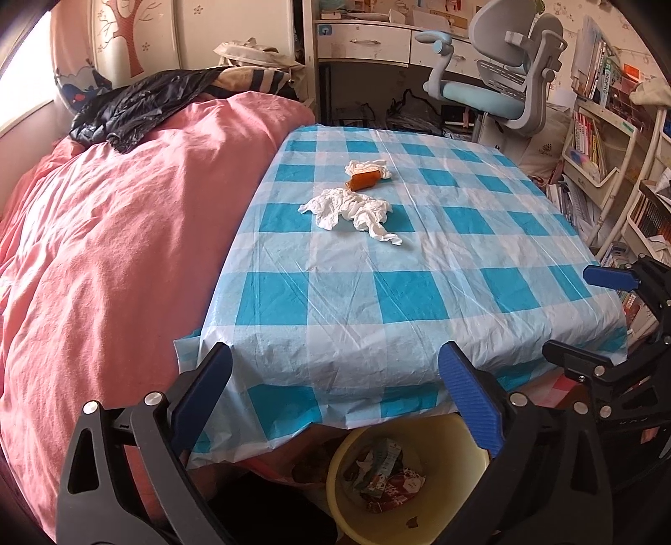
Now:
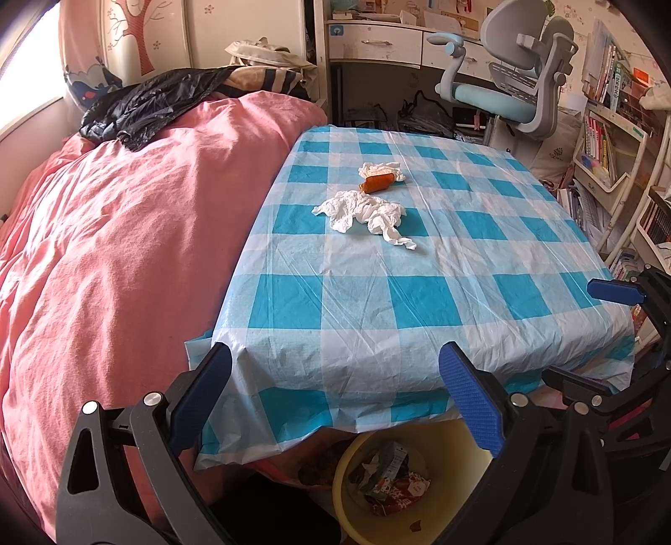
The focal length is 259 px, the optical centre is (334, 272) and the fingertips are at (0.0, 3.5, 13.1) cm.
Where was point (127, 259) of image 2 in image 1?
[116, 260]
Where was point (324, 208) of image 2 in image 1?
[310, 206]
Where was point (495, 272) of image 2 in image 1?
[481, 266]
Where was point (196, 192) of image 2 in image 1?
[183, 192]
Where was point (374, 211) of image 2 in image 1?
[360, 208]
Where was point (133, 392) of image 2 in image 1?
[123, 391]
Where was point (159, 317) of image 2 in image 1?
[148, 317]
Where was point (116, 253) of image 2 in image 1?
[105, 254]
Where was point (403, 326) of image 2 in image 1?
[389, 321]
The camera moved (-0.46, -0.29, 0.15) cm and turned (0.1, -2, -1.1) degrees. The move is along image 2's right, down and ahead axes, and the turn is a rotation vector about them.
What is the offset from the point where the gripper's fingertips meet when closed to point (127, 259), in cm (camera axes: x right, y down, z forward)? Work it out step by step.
In image 1: (116, 260)
Lens distortion: too large to triangulate
Estimated depth ≈ 18.3 cm
Right of the camera ≈ -19.1 cm
Down from the camera ≈ -1.2 cm
From the fingertips = (right, down, depth) - fingertips = (-19.1, -1.2, 18.3) - (0.0, 3.5, 13.1) = (-19.1, -4.7, 5.2) cm
Between the fingers? no
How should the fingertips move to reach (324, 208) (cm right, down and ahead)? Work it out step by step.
In image 1: (310, 206)
Lens distortion: small
Without the rotation = (310, 206) rotated by (-0.1, 2, 1.1) degrees = (320, 206)
Disparity in x = 320 - 324 = -4 px, too small to triangulate
Estimated depth ≈ 27.9 cm
Right of the camera ≈ -1.0 cm
Down from the camera ≈ -7.1 cm
From the fingertips = (right, down, depth) - fingertips = (-1.0, -7.1, 27.9) - (0.0, 3.5, 13.1) = (-1.0, -10.6, 14.8) cm
Between the fingers? no
